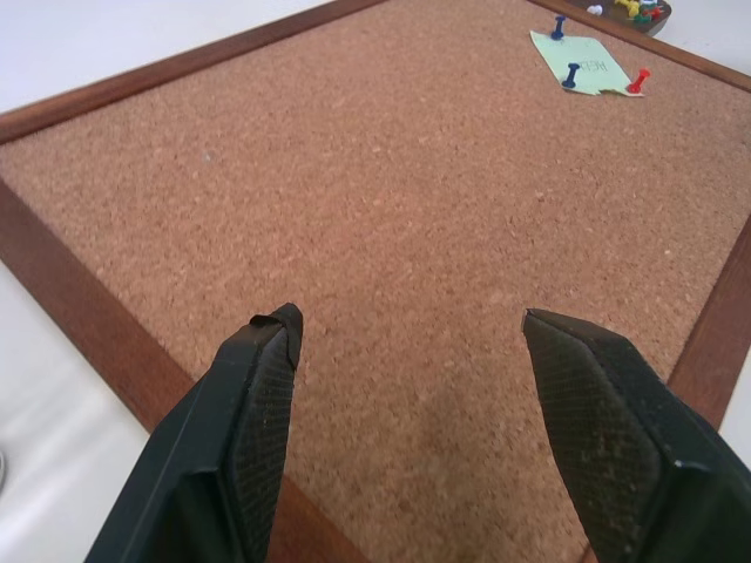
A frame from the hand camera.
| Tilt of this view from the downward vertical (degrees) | 38 deg |
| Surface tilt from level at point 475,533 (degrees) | 1 deg |
